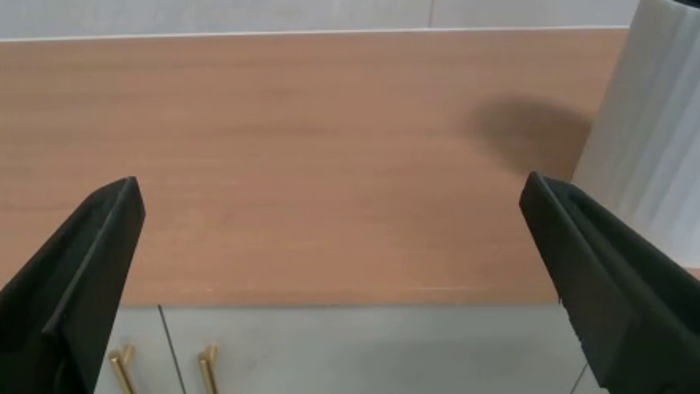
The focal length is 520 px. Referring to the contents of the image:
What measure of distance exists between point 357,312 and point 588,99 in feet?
1.539

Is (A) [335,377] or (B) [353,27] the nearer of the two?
(A) [335,377]

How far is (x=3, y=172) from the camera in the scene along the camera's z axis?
20.43 inches

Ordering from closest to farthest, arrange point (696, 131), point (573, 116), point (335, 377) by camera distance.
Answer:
point (696, 131)
point (335, 377)
point (573, 116)

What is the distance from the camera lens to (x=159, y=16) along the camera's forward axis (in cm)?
84.6

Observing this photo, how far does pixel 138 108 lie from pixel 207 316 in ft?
1.153

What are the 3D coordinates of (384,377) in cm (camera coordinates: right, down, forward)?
(3.2, 17.5, 49.8)

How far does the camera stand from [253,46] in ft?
2.728

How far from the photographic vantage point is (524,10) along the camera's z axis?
2.959ft

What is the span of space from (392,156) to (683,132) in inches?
10.34

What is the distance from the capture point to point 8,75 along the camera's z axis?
0.726 m

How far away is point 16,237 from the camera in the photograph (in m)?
0.436

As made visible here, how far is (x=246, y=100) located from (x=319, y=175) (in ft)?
0.659

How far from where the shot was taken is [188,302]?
1.273 ft

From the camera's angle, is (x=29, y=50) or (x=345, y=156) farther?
(x=29, y=50)

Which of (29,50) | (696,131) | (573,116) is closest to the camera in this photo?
(696,131)

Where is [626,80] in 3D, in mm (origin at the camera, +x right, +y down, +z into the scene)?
(212, -90, 421)

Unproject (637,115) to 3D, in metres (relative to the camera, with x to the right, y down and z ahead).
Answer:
(0.215, -0.061, 0.411)

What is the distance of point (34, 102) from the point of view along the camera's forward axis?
0.655 metres

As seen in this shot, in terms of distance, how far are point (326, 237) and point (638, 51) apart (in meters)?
0.281

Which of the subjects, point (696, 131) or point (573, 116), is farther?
point (573, 116)

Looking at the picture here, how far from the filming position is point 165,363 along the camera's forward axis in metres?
0.458

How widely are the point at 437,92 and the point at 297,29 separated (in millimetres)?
314
